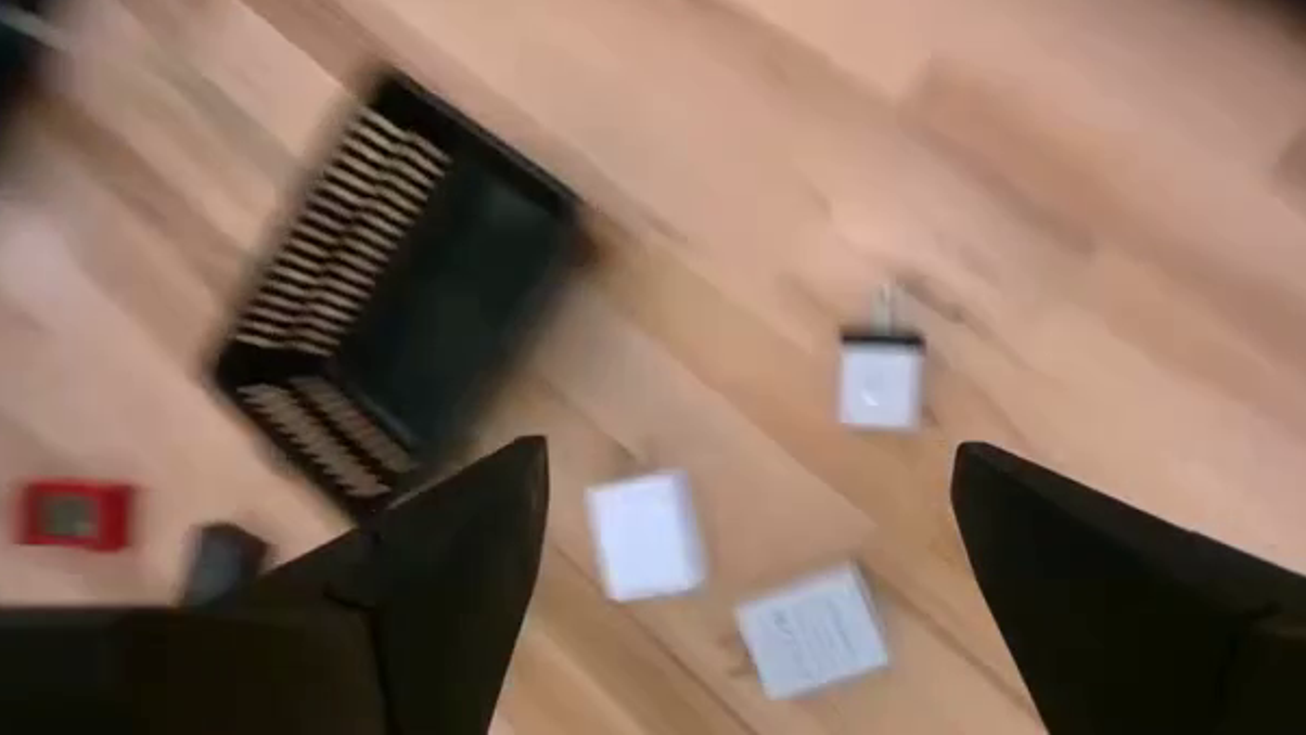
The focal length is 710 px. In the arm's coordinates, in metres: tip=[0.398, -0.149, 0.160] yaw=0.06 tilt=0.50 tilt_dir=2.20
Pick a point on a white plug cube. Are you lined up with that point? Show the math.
White plug cube: at (884, 356)
Spot straight below the gripper: (837, 423)
Error right in the picture ≈ 0.016 m
Error up in the picture ≈ 0.023 m
Picture right, in the arm's axes = (cos(yaw), sin(yaw)) = (cos(0.06), sin(0.06)) = (0.998, 0.060)
Picture up, in the arm's axes = (-sin(yaw), cos(yaw)) = (-0.060, 0.998)
Move = error right × picture right + error up × picture up = 0.016 × (0.998, 0.060) + 0.023 × (-0.060, 0.998) = (0.015, 0.024) m
Goal = tip + move = (0.398, -0.149) + (0.015, 0.024) = (0.413, -0.125) m
Length of the move = √(0.015² + 0.024²) = 0.028 m
Lined up (within 0.02 m)? 0.028 ≥ 0.02, so no
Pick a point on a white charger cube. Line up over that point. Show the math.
White charger cube: at (651, 558)
Spot straight below the gripper: (837, 423)
Error right in the picture ≈ -0.066 m
Error up in the picture ≈ -0.049 m
Picture right, in the arm's axes = (cos(yaw), sin(yaw)) = (cos(0.06), sin(0.06)) = (0.998, 0.060)
Picture up, in the arm's axes = (-sin(yaw), cos(yaw)) = (-0.060, 0.998)
Move = error right × picture right + error up × picture up = -0.066 × (0.998, 0.060) + (-0.049) × (-0.060, 0.998) = (-0.063, -0.053) m
Goal = tip + move = (0.398, -0.149) + (-0.063, -0.053) = (0.335, -0.202) m
Length of the move = √((-0.063)² + (-0.053)²) = 0.082 m
Lined up before moving (within 0.02 m)? 0.082 ≥ 0.02, so no
